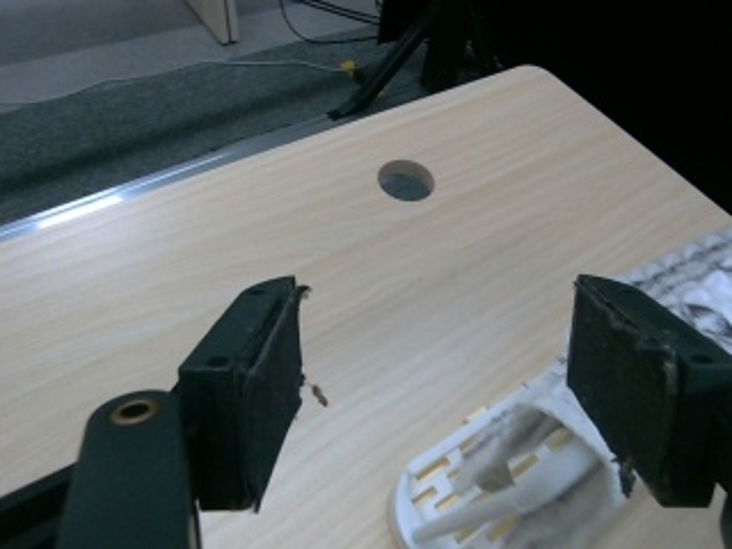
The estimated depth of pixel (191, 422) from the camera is 0.070 m.
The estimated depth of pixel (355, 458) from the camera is 0.291 m.
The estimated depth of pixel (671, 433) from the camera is 0.066 m.
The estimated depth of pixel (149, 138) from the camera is 1.260 m.
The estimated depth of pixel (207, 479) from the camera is 0.072 m.
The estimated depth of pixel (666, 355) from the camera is 0.066 m.
